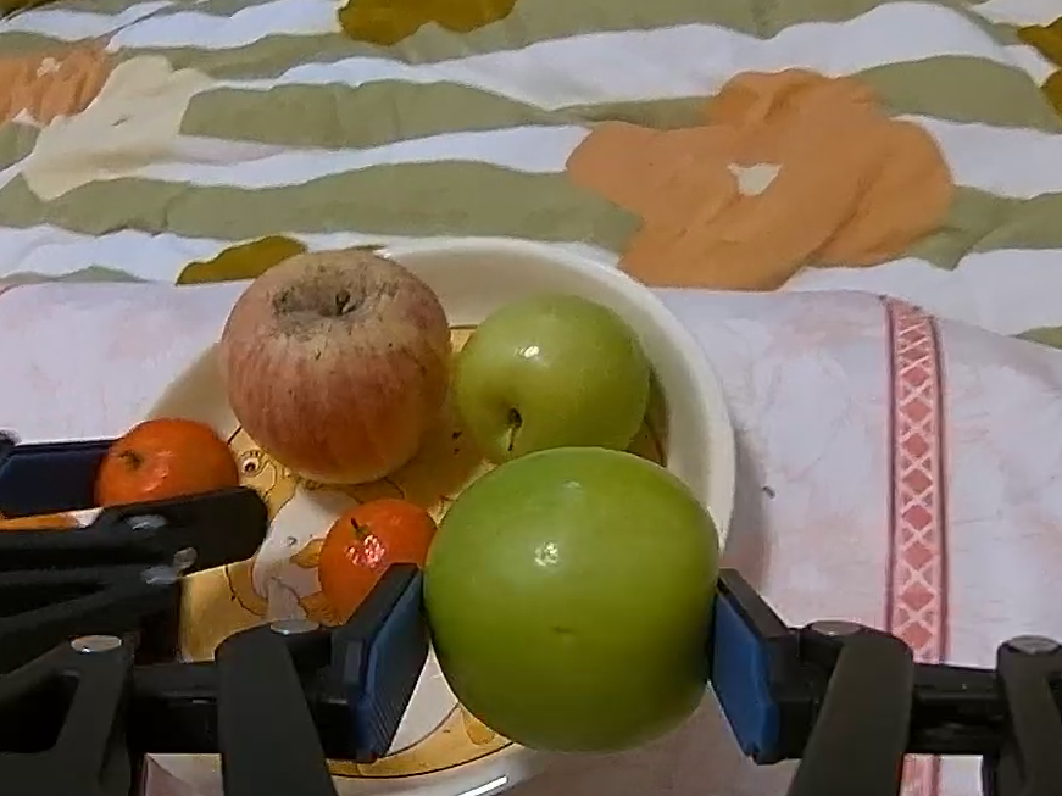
To bring the camera into contact with one of the large green apple @ (567,580) or the orange tomato @ (384,532), which needs less travel?
The large green apple

A scan reads the image's pixels row by row starting from the bottom. Which does it reach first, the orange tomato @ (384,532) or the reddish apple @ (337,344)?
The orange tomato

To get the large green apple @ (567,580) sliding away from the reddish apple @ (337,344), which side of it do I hit, left or right, camera view?
Left

Moving a pointer rightward across the image, is the large green apple @ (567,580) reached after the orange tomato @ (384,532)?
Yes

